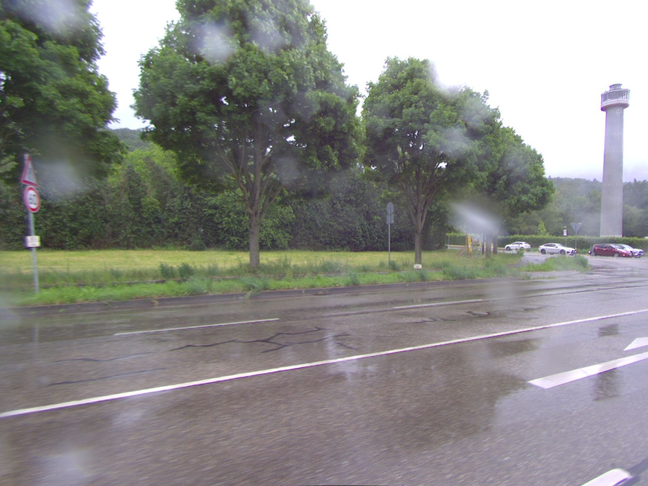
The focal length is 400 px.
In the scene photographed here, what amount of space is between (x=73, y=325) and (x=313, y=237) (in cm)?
3965

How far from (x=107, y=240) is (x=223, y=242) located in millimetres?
11147

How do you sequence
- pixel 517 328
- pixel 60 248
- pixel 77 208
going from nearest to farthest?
pixel 517 328
pixel 60 248
pixel 77 208

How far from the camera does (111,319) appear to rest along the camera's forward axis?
1000 cm

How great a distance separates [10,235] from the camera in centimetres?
3780

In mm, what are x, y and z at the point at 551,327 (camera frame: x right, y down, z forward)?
(4161, 1488, 7052)

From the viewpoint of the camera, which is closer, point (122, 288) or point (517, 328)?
point (517, 328)

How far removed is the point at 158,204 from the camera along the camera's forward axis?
47.1 m

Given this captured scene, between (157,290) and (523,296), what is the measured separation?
32.6 feet

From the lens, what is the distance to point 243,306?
11.5m

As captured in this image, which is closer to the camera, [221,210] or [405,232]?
[221,210]

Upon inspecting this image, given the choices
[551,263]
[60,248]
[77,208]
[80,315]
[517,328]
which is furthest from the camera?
[77,208]

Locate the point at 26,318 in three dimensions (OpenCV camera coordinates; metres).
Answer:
(-6.62, 1.62, 9.28)

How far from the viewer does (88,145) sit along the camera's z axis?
44.9ft

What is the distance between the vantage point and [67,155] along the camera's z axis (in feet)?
47.8

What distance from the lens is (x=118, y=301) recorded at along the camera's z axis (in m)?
9.94

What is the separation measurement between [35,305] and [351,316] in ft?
27.1

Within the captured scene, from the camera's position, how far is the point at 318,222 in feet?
163

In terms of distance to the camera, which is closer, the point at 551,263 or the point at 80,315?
the point at 80,315

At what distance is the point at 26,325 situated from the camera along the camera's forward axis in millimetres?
9369

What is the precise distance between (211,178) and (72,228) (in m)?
28.3

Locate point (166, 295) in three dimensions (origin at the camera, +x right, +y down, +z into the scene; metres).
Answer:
(-4.02, 1.31, 10.46)

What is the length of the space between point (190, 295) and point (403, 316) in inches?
227
